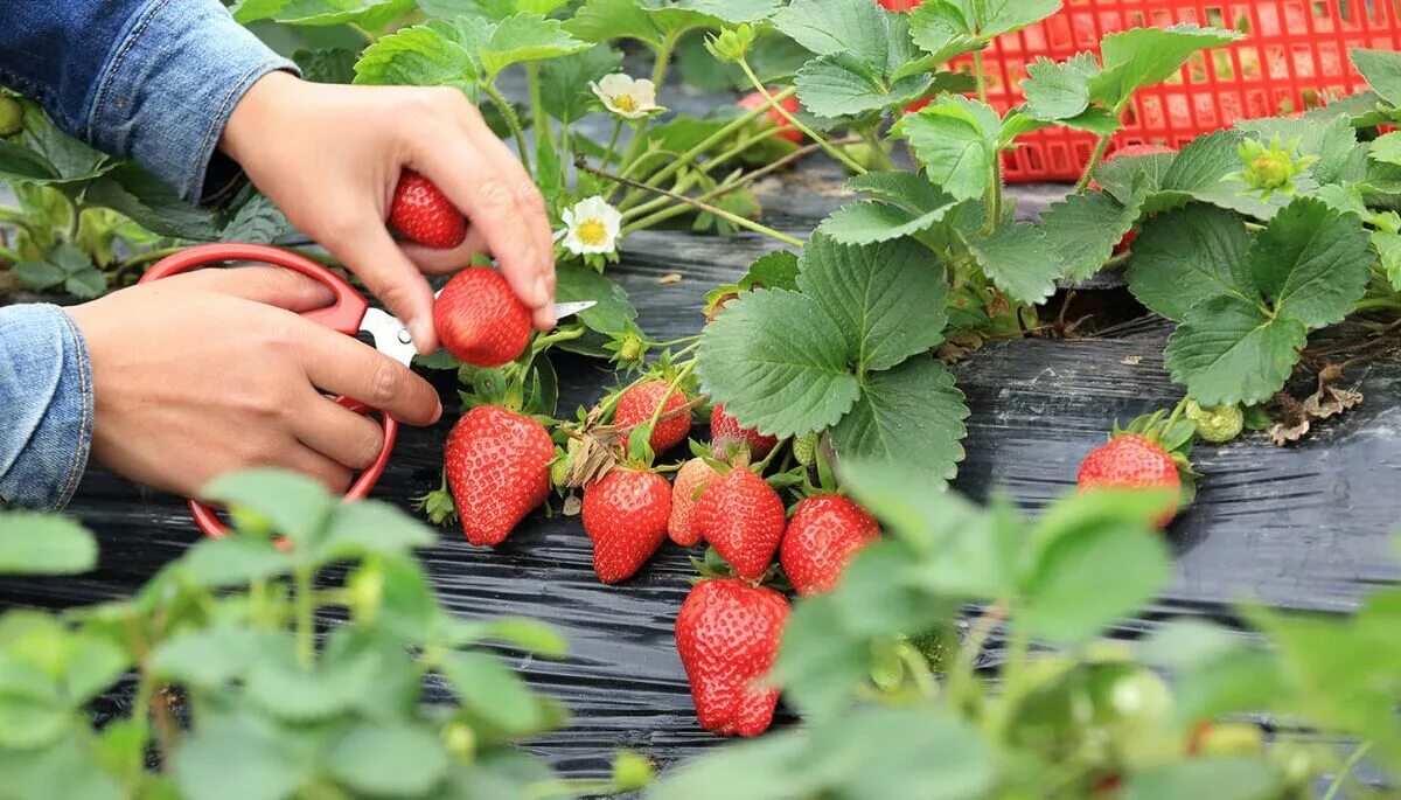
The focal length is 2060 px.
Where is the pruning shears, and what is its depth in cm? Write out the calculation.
Location: (329, 315)
Opposite edges: (161, 261), (569, 315)
Size in pixels = √((569 − 161)² + (315 − 261)²) = 412 px
Real size ≈ 15.9 cm
Distance from the camera = focal length × real size ÷ size in pixels = 2060 × 15.9 ÷ 412 = 79.5 cm
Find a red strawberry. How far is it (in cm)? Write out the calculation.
Location: (730, 653)
Opposite edges: (729, 579), (733, 735)
Size in pixels = √((733 − 729)² + (735 − 579)²) = 156 px
Real size ≈ 5.4 cm
Distance from the camera = focal length × real size ÷ size in pixels = 2060 × 5.4 ÷ 156 = 71.3 cm
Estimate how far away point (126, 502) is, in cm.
86.7
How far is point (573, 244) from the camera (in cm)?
86.6
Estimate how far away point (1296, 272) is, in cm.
73.5
